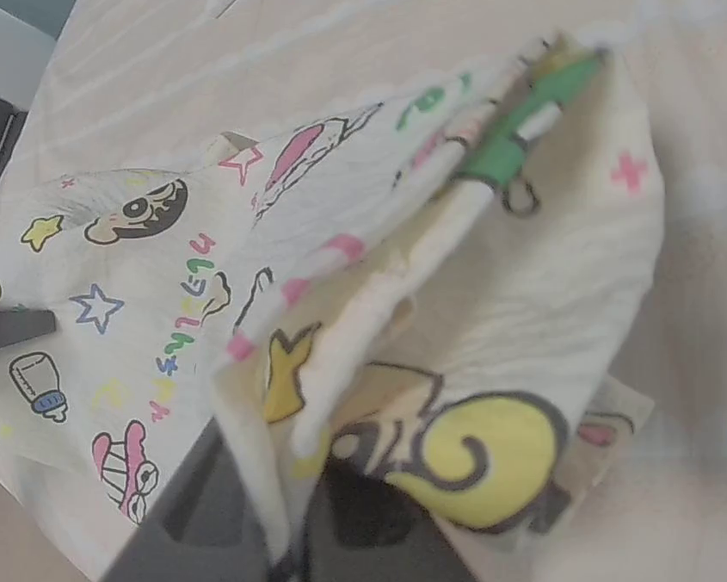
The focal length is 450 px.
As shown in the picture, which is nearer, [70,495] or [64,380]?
[64,380]

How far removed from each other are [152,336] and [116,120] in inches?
13.85

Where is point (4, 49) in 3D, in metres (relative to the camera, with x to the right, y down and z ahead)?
(-1.800, -1.103, 1.537)

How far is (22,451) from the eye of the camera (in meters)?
0.183

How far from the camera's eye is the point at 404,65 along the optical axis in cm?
21.9

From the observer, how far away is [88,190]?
18.3cm

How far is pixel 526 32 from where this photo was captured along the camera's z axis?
0.602 feet

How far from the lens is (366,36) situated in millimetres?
237

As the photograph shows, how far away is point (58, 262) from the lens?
0.568 feet

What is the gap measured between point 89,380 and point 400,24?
0.816ft

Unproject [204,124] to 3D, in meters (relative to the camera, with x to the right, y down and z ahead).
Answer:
(-0.122, -0.125, 0.312)

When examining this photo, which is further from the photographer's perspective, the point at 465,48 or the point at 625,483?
the point at 465,48

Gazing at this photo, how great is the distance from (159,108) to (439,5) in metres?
0.278

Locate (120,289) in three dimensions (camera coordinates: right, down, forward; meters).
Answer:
(-0.104, 0.004, 0.179)

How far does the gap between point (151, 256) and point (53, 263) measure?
0.166 ft

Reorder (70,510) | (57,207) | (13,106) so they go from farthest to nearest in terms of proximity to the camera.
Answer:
1. (13,106)
2. (70,510)
3. (57,207)

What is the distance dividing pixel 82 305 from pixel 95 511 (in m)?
0.207

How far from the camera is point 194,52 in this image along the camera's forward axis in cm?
34.6

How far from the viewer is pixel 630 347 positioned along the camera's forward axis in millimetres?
154

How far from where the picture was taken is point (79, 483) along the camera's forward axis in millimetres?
311

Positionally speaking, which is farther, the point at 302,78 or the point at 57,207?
the point at 302,78

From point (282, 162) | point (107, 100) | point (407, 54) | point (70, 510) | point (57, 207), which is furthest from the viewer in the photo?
point (107, 100)
